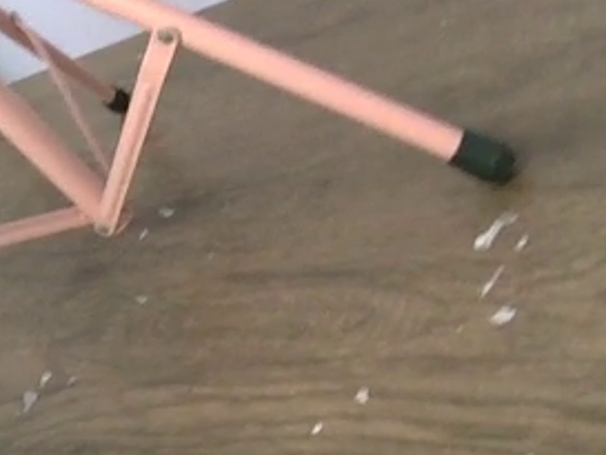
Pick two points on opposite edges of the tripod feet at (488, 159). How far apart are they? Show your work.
Real size ≈ 2.7 cm
Opposite edges: (459, 146), (516, 172)
Size in the image = √((516 - 459)² + (172 - 146)²) = 63 px
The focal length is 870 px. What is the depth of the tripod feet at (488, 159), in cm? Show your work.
Depth = focal length × real size / size in the image = 870 × 2.7 / 63 = 37.3 cm
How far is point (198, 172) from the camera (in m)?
0.54
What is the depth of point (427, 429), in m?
0.32
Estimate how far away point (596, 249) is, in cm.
32.7
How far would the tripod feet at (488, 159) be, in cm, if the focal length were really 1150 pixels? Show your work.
Depth = focal length × real size / size in the image = 1150 × 2.7 / 63 = 49.3 cm
